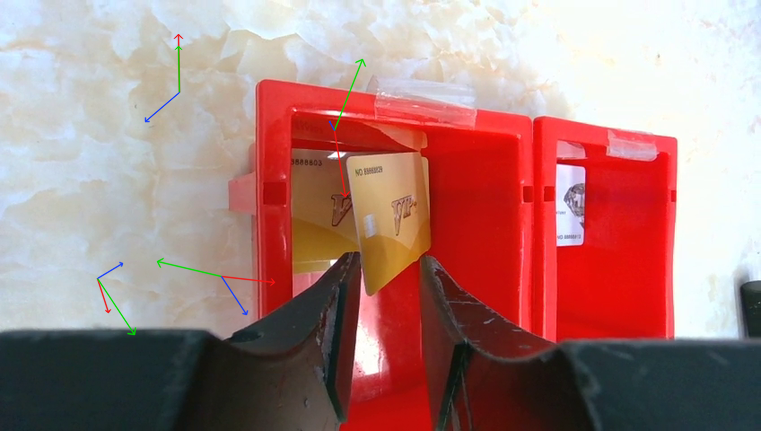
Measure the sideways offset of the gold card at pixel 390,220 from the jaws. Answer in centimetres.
0.2 cm right
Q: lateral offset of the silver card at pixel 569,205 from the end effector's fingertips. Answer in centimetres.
12.2 cm right
